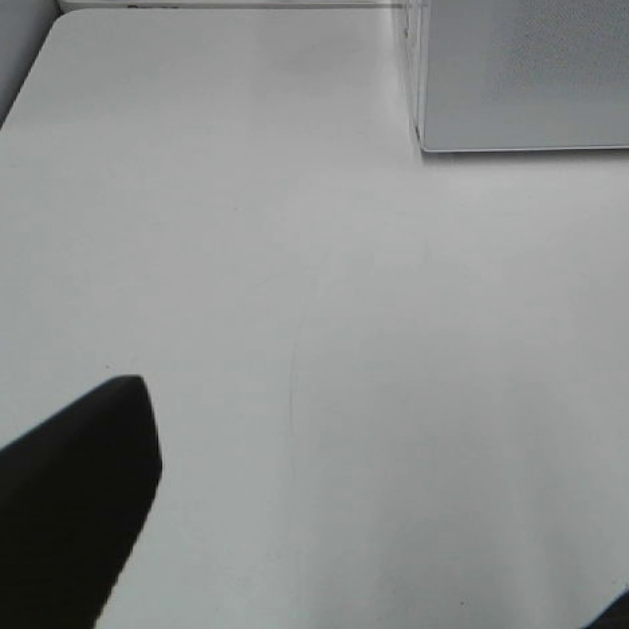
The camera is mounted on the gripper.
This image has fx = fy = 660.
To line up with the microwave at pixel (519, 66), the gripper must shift right.
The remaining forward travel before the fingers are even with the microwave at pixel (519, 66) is 15.3 inches.
